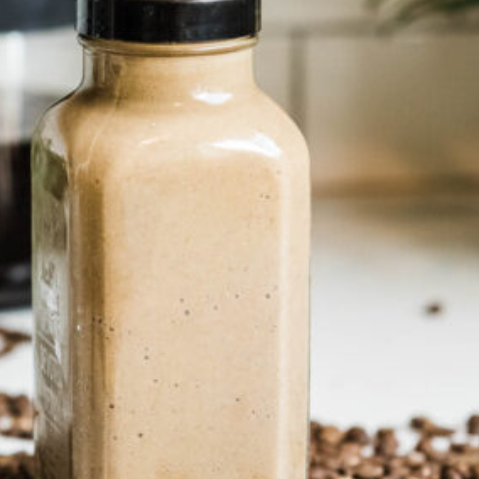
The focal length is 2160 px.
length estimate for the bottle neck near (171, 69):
45 mm.
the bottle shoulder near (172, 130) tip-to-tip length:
71 mm.
